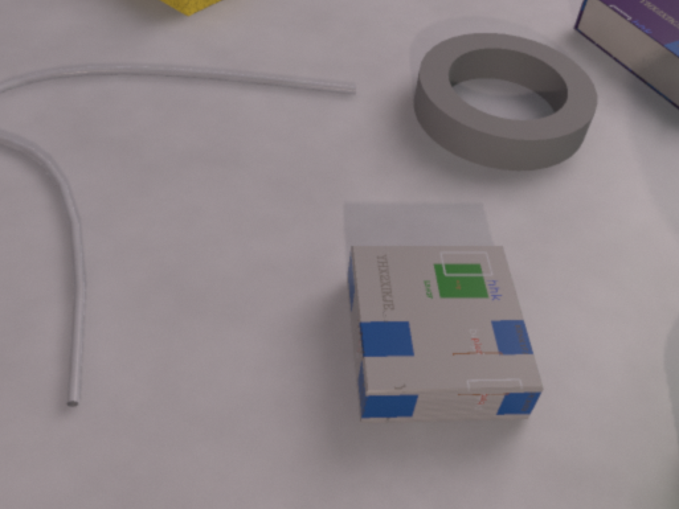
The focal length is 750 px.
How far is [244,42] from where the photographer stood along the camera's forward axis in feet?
1.713

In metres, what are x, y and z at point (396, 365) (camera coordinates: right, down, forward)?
(0.024, 0.047, 0.322)

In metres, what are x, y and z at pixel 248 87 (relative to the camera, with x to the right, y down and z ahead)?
(-0.059, -0.108, 0.488)

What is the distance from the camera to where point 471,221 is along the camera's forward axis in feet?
1.384

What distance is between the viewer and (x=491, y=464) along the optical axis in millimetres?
324

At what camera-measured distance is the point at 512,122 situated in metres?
0.446

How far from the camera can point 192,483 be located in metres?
0.309

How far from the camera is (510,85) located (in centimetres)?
51.3

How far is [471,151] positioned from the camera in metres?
0.450

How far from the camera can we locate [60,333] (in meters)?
0.352

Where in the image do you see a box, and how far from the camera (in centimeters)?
[438, 335], 33.4 centimeters
